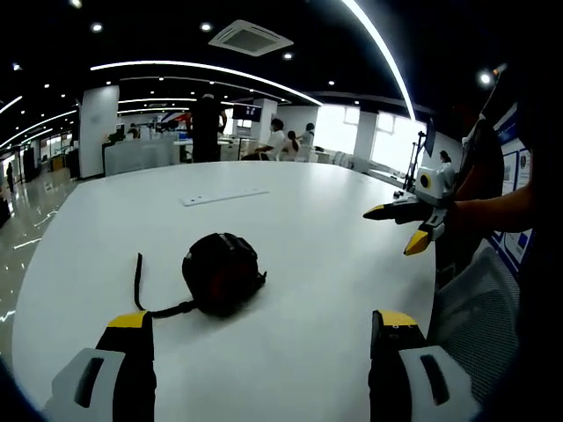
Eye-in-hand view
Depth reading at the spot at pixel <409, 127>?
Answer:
roughly 3.6 m
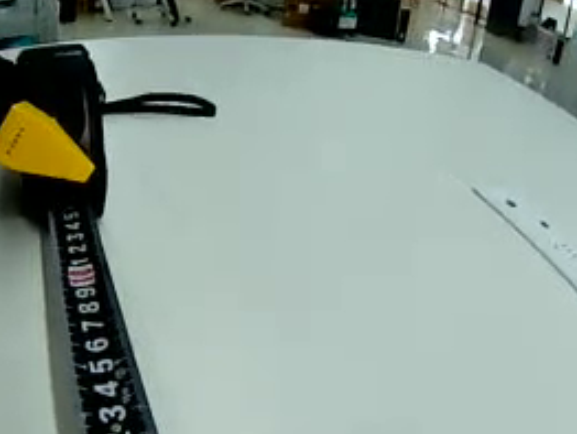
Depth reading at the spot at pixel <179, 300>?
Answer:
roughly 0.2 m
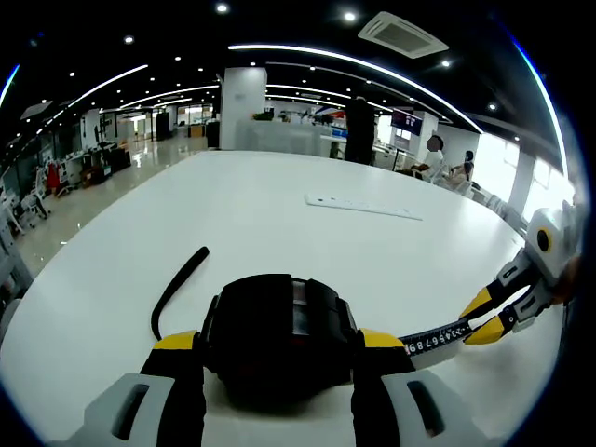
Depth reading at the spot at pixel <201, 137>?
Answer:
roughly 5.1 m
